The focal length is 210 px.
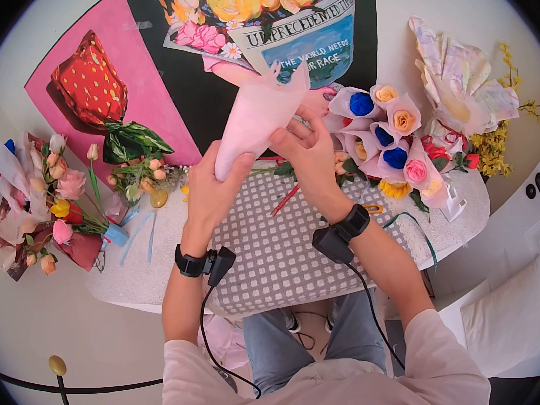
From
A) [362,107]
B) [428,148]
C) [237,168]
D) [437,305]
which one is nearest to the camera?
[237,168]

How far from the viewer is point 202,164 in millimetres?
265

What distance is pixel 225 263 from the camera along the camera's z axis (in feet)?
1.044

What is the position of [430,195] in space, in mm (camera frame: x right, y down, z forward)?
(361, -20, 367)

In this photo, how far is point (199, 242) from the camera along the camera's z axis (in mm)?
288

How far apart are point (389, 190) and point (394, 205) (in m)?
0.038

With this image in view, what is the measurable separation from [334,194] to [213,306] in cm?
31.6

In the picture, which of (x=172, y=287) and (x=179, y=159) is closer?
(x=172, y=287)

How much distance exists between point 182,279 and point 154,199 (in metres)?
0.317

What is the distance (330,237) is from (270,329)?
1.484 feet

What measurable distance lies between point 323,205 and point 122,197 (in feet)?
1.922

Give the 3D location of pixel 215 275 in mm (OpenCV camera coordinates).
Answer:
(-90, 121, 322)

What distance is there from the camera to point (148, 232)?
19.17 inches

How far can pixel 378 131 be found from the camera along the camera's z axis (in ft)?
1.322

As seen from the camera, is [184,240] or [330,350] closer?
[184,240]

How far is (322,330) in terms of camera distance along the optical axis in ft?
3.019

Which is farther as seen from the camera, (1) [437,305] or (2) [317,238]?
(1) [437,305]

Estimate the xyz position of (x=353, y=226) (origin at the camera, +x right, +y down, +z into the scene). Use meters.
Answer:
(0.120, 0.033, 0.280)

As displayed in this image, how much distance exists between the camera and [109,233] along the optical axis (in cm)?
43.2

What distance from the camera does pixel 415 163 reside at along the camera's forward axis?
0.330 m

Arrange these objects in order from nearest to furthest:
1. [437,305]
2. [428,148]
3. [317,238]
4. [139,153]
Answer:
[317,238], [428,148], [139,153], [437,305]

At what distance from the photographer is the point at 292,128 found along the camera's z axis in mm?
296

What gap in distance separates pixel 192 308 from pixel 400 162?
0.499 m
